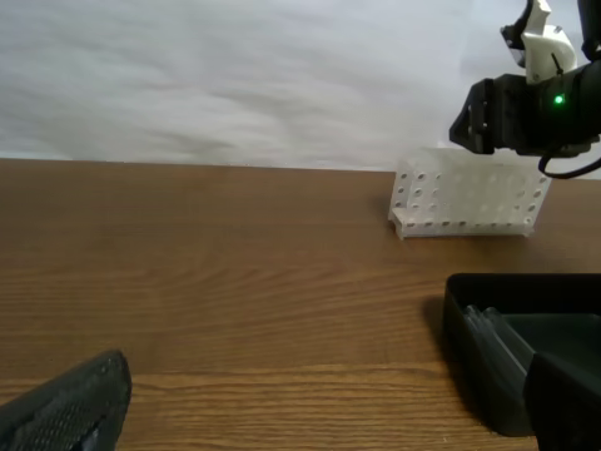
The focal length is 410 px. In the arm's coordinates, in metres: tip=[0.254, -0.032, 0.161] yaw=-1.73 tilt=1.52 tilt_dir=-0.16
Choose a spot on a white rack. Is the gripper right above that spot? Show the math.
White rack: at (468, 197)
Where the gripper would land: below the image
Offset right in the image ≈ 0.167 m
Offset up in the image ≈ 0.367 m
Image right, in the arm's axes = (cos(yaw), sin(yaw)) = (cos(-1.73), sin(-1.73)) = (-0.159, -0.987)
Image up, in the arm's axes = (-sin(yaw), cos(yaw)) = (0.987, -0.159)
Move = offset right × image right + offset up × image up = 0.167 × (-0.159, -0.987) + 0.367 × (0.987, -0.159) = (0.336, -0.223) m
Goal = tip + move = (0.254, -0.032) + (0.336, -0.223) = (0.590, -0.255) m
Distance to move = √(0.336² + (-0.223)²) = 0.403 m
Lined up (within 0.02 m)? 0.403 ≥ 0.02, so no
